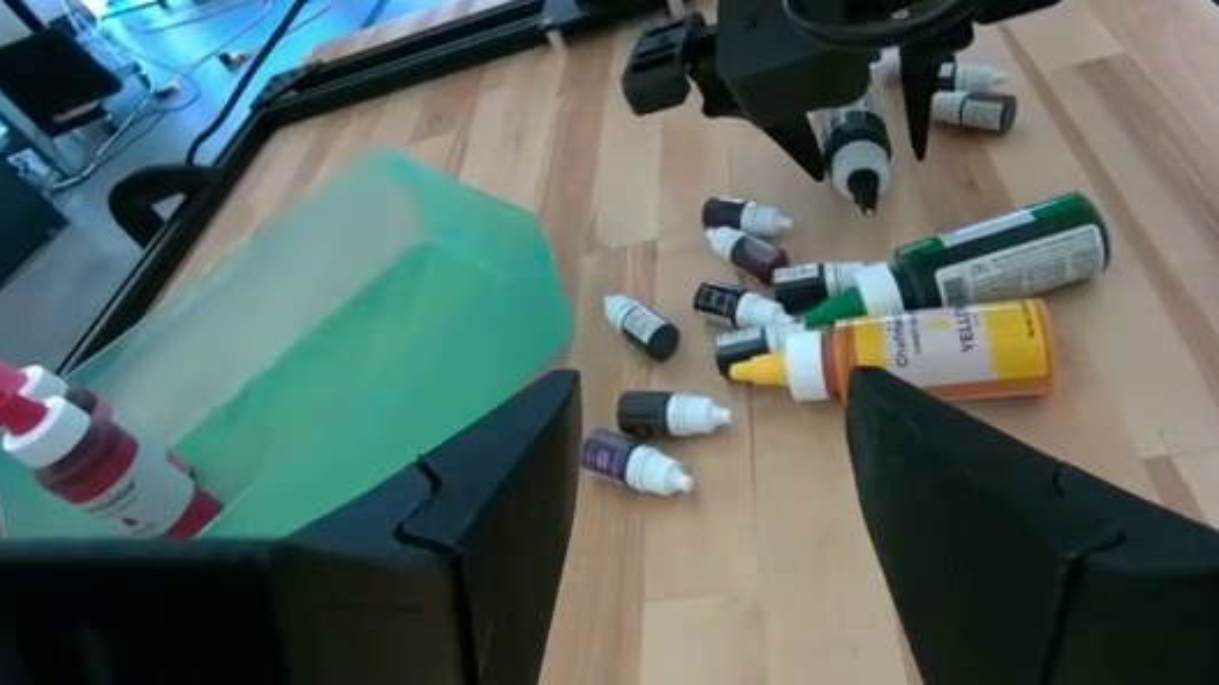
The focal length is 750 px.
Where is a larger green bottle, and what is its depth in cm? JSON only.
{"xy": [1039, 248], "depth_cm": 29.1}
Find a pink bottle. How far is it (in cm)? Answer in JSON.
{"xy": [114, 475], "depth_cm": 32.6}
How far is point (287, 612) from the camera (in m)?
0.04
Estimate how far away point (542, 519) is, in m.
0.08
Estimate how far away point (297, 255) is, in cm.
44.7
